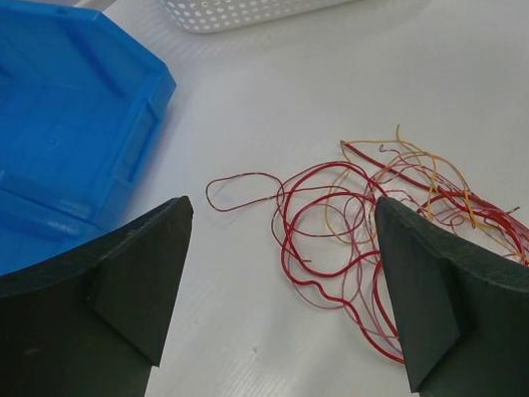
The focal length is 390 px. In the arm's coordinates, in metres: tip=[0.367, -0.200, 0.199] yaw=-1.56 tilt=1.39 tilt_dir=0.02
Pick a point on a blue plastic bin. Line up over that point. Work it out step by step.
Blue plastic bin: at (72, 95)
Where the gripper would land: (311, 293)
Gap right in the image ≈ -0.243 m
Gap up in the image ≈ 0.199 m
Image right, in the arm's axes = (cos(yaw), sin(yaw)) = (cos(-1.56), sin(-1.56)) = (0.011, -1.000)
Image up, in the arm's axes = (-sin(yaw), cos(yaw)) = (1.000, 0.011)
Move = gap right × image right + gap up × image up = -0.243 × (0.011, -1.000) + 0.199 × (1.000, 0.011) = (0.196, 0.245) m
New position = tip + move = (0.367, -0.200) + (0.196, 0.245) = (0.563, 0.045) m
Distance to move = √(0.196² + 0.245²) = 0.314 m
Lined up already (within 0.02 m)? 0.314 ≥ 0.02, so no
